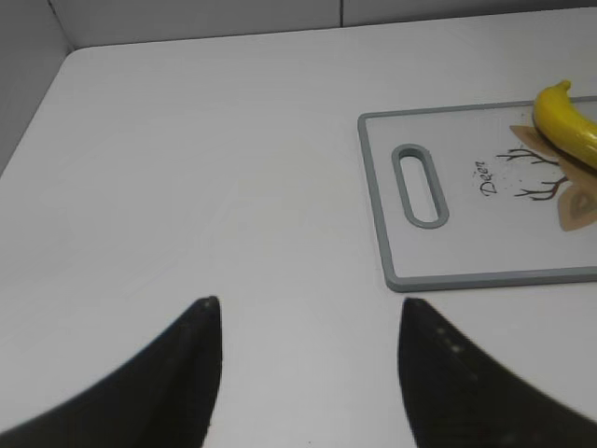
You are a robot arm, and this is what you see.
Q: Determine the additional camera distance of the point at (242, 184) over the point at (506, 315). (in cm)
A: 10.9
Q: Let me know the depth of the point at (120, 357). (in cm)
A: 36.1
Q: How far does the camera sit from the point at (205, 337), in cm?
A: 10.2
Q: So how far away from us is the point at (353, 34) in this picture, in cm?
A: 64.8
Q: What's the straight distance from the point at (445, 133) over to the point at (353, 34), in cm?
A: 24.1
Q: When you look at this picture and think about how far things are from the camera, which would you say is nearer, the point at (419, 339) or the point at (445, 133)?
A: point at (419, 339)
